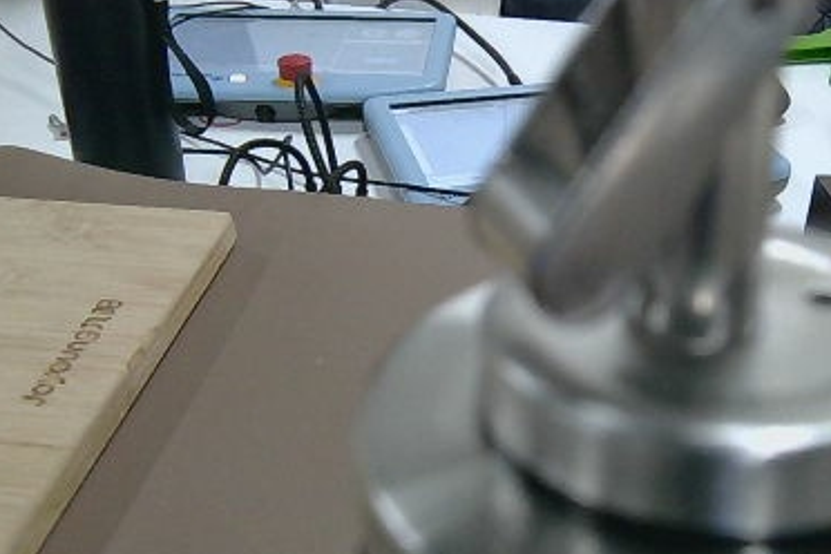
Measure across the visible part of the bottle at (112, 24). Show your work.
Real span ≈ 7.4 cm
Edges: (49, 37), (167, 13)
Apparent span = √((167 − 49)² + (37 − 13)²) = 120 px
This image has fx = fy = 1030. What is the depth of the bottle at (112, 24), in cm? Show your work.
Distance from the camera = focal length × real span / apparent span = 1030 × 7.4 / 120 = 63.5 cm
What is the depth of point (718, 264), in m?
0.142
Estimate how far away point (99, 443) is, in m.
0.360
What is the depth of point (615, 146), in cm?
13.0
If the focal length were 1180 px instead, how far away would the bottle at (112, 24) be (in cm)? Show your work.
Distance from the camera = focal length × real span / apparent span = 1180 × 7.4 / 120 = 72.8 cm
